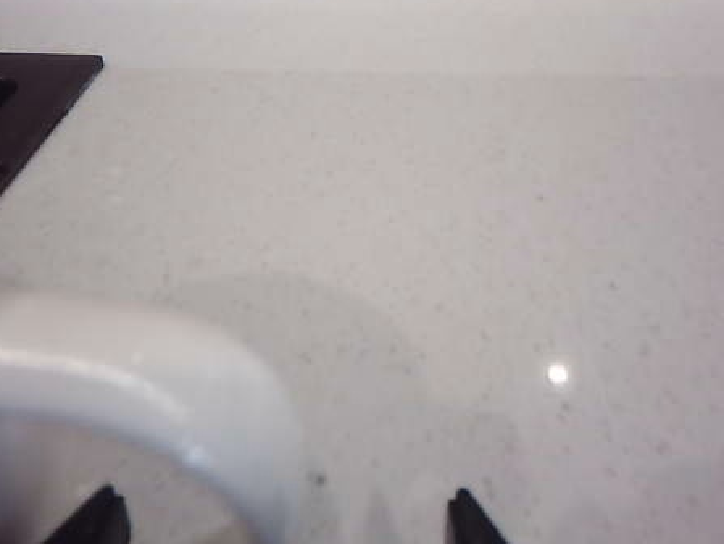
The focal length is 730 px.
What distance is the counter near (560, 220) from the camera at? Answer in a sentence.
The counter near (560, 220) sits about 22.3 centimeters away.

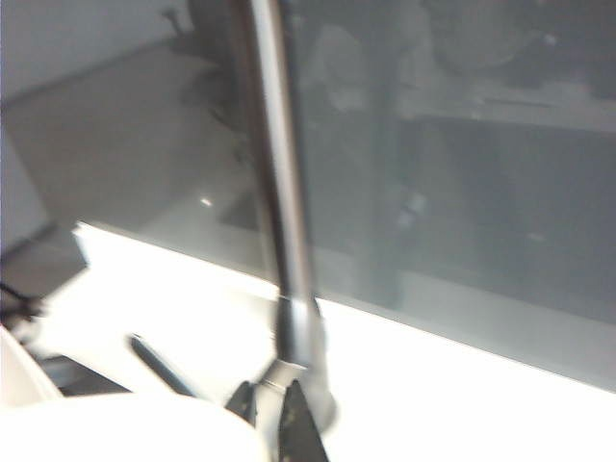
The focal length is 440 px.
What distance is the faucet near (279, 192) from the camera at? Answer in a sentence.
The faucet near (279, 192) sits about 22.2 centimeters away.

